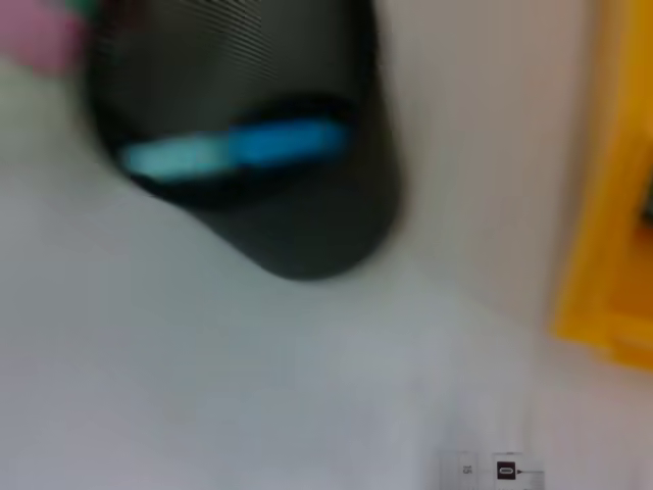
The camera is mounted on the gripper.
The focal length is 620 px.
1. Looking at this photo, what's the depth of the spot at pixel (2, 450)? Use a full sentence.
In this image, the depth of the spot at pixel (2, 450) is roughly 25.6 centimeters.
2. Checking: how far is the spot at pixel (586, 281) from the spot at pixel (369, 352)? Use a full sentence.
Measured in 3D, the distance from the spot at pixel (586, 281) to the spot at pixel (369, 352) is 10.2 centimeters.
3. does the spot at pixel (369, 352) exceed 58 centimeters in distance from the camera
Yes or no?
No.
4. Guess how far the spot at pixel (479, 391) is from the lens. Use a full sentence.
Along the camera's viewing axis, the spot at pixel (479, 391) is 23.1 centimeters out.
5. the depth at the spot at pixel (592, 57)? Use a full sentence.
Seen from the camera, the spot at pixel (592, 57) lies at a depth of 25.1 centimeters.
